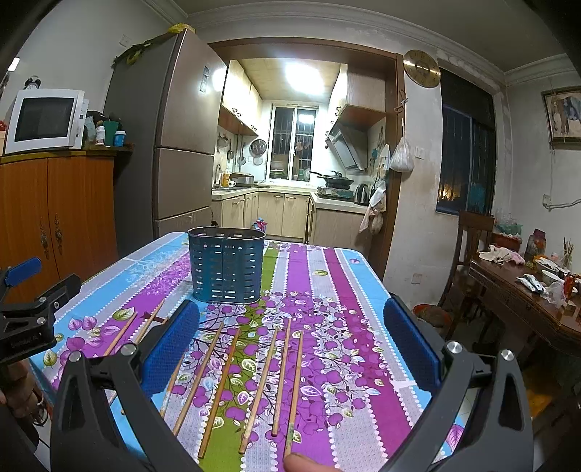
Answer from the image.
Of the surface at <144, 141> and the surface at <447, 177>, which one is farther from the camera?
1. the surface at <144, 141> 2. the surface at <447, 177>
2
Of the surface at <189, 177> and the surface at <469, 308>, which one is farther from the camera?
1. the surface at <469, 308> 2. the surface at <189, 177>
1
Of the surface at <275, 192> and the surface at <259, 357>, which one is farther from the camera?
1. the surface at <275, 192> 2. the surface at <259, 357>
1
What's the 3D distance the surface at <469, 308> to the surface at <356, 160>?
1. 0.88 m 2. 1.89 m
2
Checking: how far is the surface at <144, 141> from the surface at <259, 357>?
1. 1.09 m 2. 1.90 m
1
